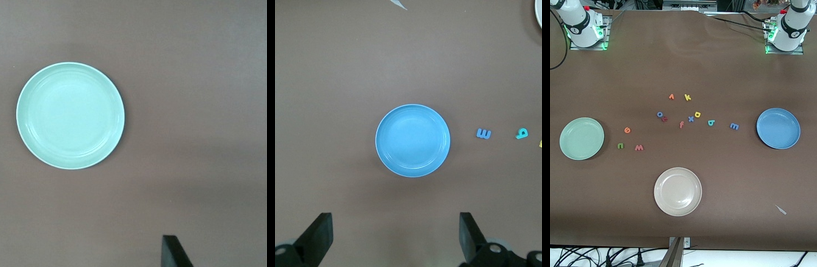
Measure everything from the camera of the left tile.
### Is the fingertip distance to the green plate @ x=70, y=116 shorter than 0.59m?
yes

